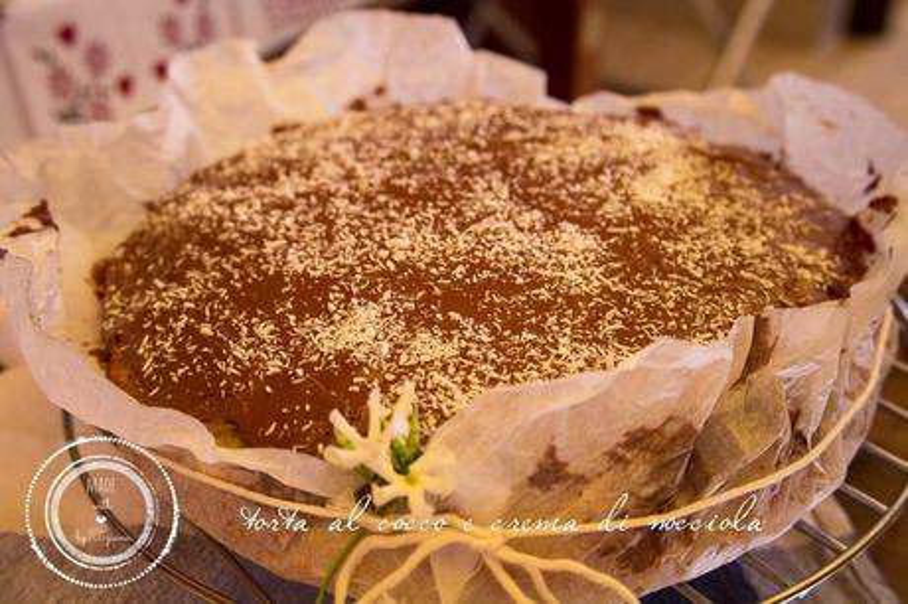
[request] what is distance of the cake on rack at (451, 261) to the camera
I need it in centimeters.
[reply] 46.9 centimeters from the camera.
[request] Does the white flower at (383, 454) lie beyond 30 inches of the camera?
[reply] no
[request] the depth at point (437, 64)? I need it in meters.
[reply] I'd estimate 0.633 meters.
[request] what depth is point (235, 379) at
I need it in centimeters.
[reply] 43.9 centimeters from the camera.
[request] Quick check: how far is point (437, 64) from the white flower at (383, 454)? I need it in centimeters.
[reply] About 29.1 centimeters, straight-line.
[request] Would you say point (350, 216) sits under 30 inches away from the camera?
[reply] yes
